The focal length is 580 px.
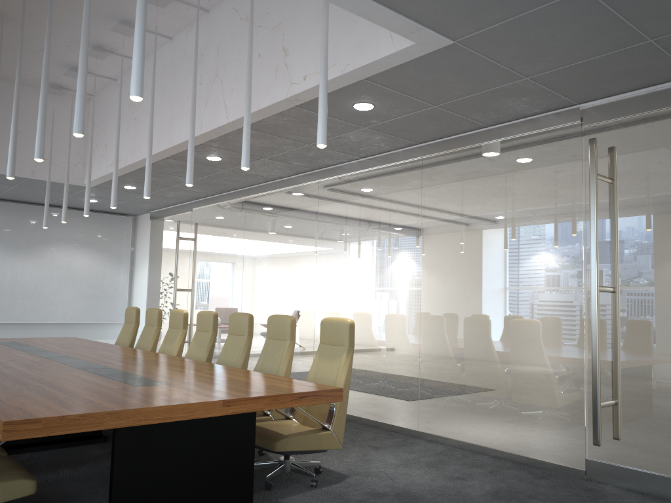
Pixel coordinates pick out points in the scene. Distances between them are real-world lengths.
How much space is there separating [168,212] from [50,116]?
127 inches

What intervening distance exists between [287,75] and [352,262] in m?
3.03

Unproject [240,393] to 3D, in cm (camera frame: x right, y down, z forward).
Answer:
(-66, 99, 404)

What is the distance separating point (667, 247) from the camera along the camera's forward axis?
4956 mm

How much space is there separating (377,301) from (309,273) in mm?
1474

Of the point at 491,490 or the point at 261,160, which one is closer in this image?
the point at 491,490

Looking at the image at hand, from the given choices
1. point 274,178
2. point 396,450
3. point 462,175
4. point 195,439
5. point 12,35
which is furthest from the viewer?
point 274,178

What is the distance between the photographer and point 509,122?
20.2ft

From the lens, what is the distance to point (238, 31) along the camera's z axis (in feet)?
21.0

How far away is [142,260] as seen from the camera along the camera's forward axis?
43.9 ft

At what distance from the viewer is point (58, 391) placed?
153 inches

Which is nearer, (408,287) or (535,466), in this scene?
(535,466)

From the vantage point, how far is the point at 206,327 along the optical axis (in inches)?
283

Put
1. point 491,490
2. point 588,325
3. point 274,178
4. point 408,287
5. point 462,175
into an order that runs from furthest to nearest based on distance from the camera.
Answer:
point 274,178
point 408,287
point 462,175
point 588,325
point 491,490

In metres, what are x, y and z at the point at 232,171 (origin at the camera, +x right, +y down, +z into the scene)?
(-1.57, -1.22, 8.88)

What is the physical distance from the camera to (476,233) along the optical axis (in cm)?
640

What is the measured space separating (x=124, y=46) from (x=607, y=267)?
672 cm

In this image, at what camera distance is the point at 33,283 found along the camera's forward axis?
40.0 feet

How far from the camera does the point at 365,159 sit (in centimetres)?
783

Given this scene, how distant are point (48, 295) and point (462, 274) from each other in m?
9.58

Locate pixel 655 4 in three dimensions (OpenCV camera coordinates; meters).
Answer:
(2.05, -1.59, 3.73)

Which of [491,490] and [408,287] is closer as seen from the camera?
[491,490]

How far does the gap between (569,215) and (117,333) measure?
11004 mm
